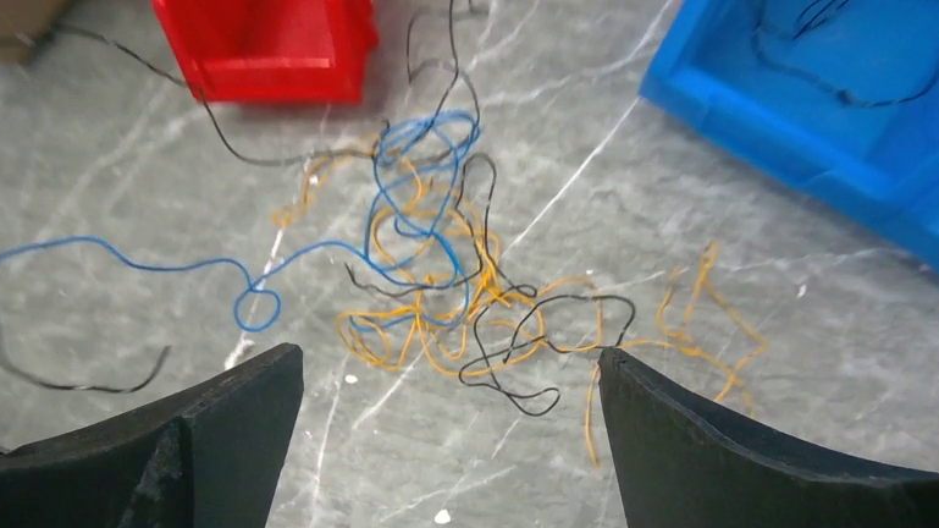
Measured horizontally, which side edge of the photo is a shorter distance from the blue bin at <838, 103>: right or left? right
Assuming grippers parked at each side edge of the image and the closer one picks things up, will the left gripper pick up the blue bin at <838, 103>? no
